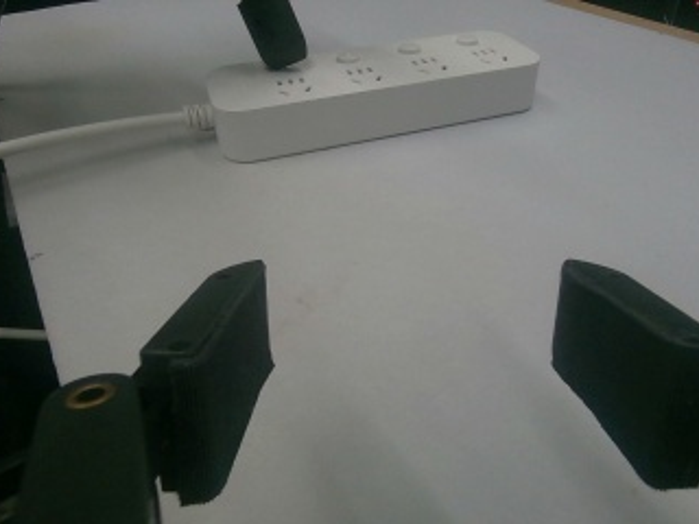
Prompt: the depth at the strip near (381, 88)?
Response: The depth of the strip near (381, 88) is 0.262 m.

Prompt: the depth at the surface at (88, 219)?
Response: The depth of the surface at (88, 219) is 0.229 m.

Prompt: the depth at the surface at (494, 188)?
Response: The depth of the surface at (494, 188) is 0.242 m.

